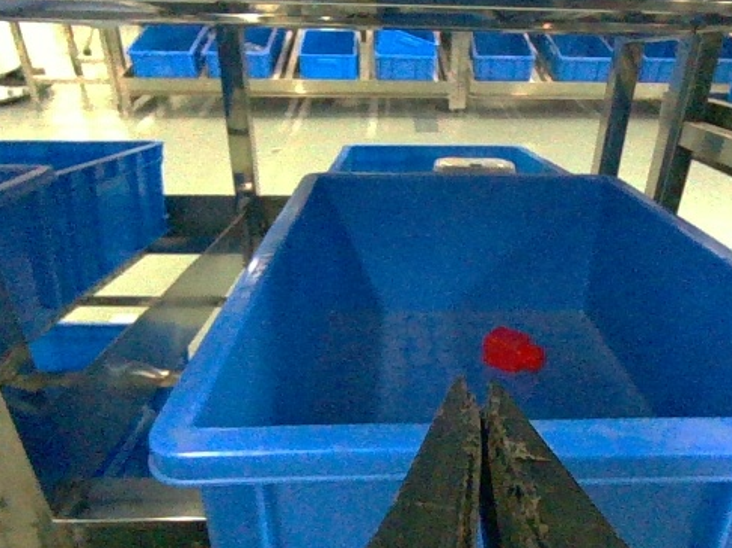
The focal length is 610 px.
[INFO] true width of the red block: 6.4 centimetres
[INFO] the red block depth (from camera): 60.8 centimetres
